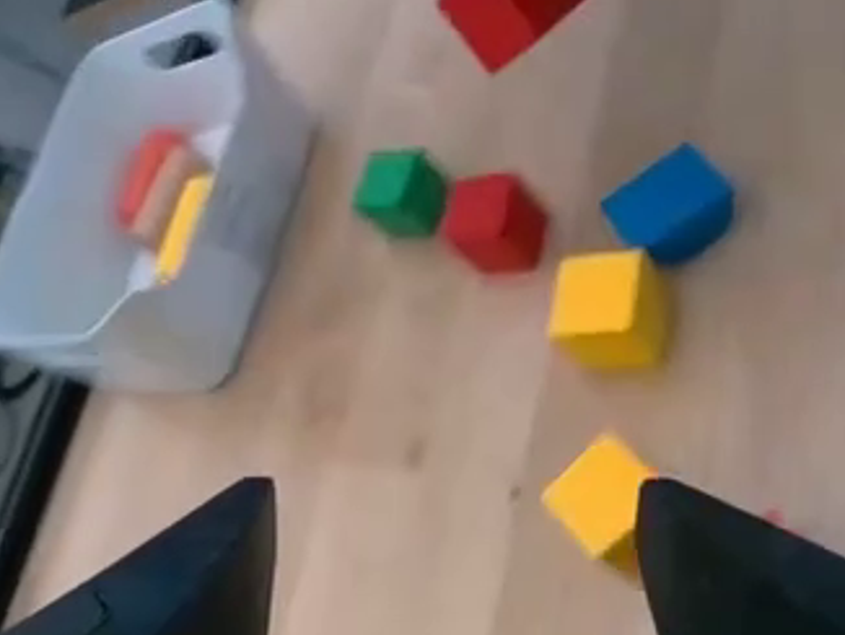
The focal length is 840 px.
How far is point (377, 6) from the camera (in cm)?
49.1
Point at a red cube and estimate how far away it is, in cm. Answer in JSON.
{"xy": [504, 9], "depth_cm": 15.1}
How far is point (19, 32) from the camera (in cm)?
349.4
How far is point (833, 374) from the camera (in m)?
0.26
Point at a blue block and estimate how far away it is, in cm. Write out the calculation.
Position in the image: (670, 208)
Edge pixels: (626, 243), (722, 176)
Span in pixels = sqrt((722 - 626)^2 + (243 - 176)^2) = 117 px
True span ≈ 3.8 cm
Depth = focal length * true span / span in pixels = 840 * 3.8 / 117 = 27.3 cm
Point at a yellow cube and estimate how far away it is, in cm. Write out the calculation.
Position in the image: (607, 325)
Edge pixels: (605, 252), (613, 369)
Span in pixels = sqrt((613 - 605)^2 + (369 - 252)^2) = 117 px
True span ≈ 4.1 cm
Depth = focal length * true span / span in pixels = 840 * 4.1 / 117 = 29.4 cm
